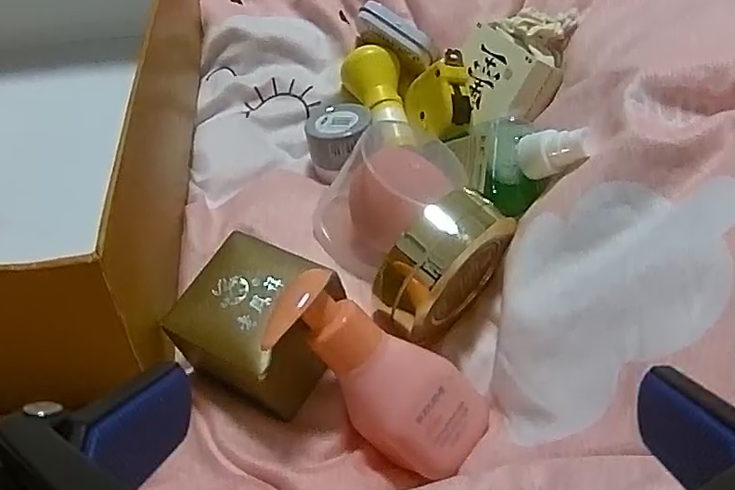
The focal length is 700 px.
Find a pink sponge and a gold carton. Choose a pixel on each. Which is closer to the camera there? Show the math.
Pink sponge: at (392, 184), depth ≈ 32.9 cm
Gold carton: at (252, 314), depth ≈ 27.8 cm
Comparison: 27.8 < 32.9
Answer: gold carton
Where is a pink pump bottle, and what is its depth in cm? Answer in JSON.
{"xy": [410, 397], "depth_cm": 27.1}
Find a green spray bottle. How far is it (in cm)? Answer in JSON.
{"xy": [522, 165], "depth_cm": 34.1}
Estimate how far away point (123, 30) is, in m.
0.46
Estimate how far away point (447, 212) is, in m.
0.32
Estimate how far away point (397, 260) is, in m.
0.31
